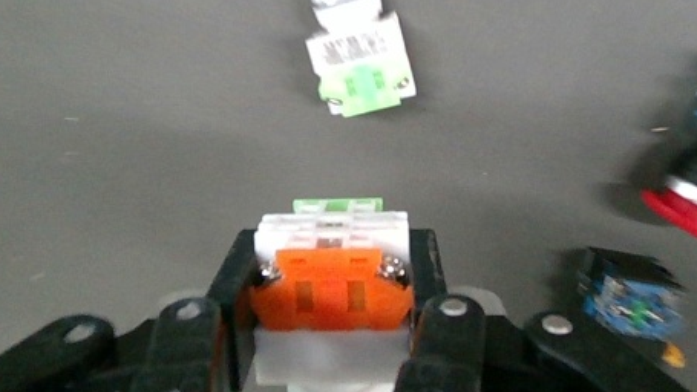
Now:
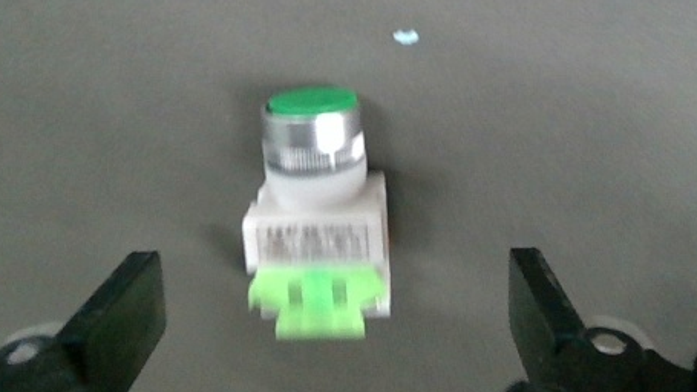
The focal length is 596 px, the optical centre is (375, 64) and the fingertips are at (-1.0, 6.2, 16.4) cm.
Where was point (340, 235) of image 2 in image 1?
[371, 39]
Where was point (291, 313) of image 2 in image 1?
[350, 97]
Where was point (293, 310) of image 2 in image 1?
[351, 95]
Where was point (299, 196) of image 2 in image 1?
[340, 19]
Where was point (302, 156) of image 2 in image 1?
out of view
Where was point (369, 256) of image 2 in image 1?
[393, 49]
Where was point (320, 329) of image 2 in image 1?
[372, 105]
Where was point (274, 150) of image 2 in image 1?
out of view
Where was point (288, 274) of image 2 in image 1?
[343, 71]
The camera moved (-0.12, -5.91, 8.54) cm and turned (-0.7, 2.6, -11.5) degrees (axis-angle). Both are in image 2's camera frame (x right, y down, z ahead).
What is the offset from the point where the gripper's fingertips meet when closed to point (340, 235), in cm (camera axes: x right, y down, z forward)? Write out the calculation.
Same point in image 1: (371, 39)
Lens distortion: small
Without the rotation = (371, 39) rotated by (0.7, -2.6, 11.5) degrees = (350, 29)
Shift in y = 29 − 235 = -206 px
Pixels from centre = 29 − 64 = -35 px
Depth = (focal length × move down − pixels from centre × move ahead) ÷ shift = (596 × (-5.91) − (-35) × 8.54) ÷ (-206) = (-3522.36 − (-298.9)) ÷ (-206) = -3223.46 ÷ (-206) = 15.6 cm
Right of the camera = (x − centre x) × depth ÷ focal length = (340 − 375) × 15.6 ÷ 596 = -0.9 cm
Down from the camera = (y − centre y) × depth ÷ focal length = (235 − 64) × 15.6 ÷ 596 = 4.5 cm
From the fingertips = (right, down, depth) − fingertips = (-0.9, 4.5, 15.6) − (-1.0, 6.2, 16.4) = (0.1, -1.7, -0.8) cm
Between the fingers? maybe
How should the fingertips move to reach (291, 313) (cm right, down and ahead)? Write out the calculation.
Same point in image 1: (350, 97)
Lens distortion: small
Without the rotation = (350, 97) rotated by (0.7, -2.6, 11.5) degrees = (318, 81)
Shift in y = 81 − 313 = -232 px
Pixels from centre = 81 − 64 = 17 px
Depth = (focal length × move down − pixels from centre × move ahead) ÷ shift = (596 × (-5.91) − 17 × 8.54) ÷ (-232) = (-3522.36 − 145.18) ÷ (-232) = -3667.54 ÷ (-232) = 15.8 cm
Right of the camera = (x − centre x) × depth ÷ focal length = (291 − 375) × 15.8 ÷ 596 = -2.2 cm
Down from the camera = (y − centre y) × depth ÷ focal length = (313 − 64) × 15.8 ÷ 596 = 6.6 cm
From the fingertips = (right, down, depth) − fingertips = (-2.2, 6.6, 15.8) − (-1.0, 6.2, 16.4) = (-1.2, 0.4, -0.6) cm
Between the fingers? yes
